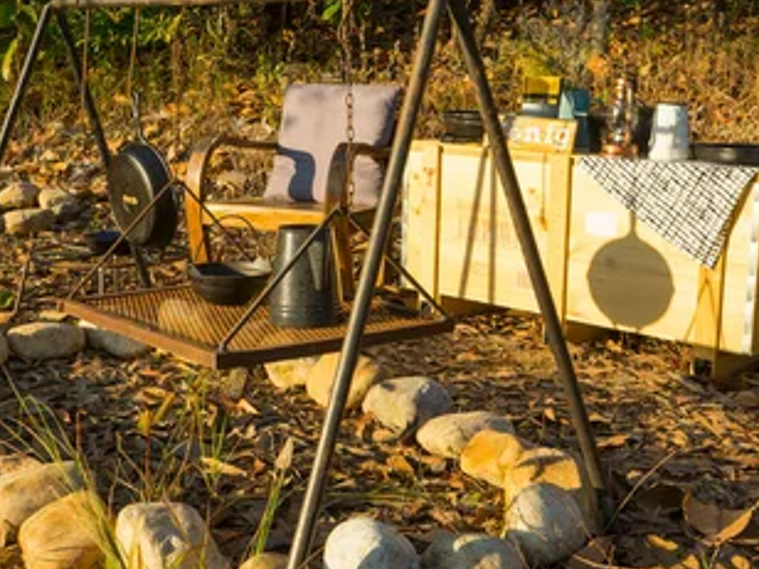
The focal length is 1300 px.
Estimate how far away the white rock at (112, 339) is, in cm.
385.9
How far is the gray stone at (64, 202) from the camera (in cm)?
591.8
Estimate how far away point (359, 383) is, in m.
3.415
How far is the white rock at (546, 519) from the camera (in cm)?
244.9
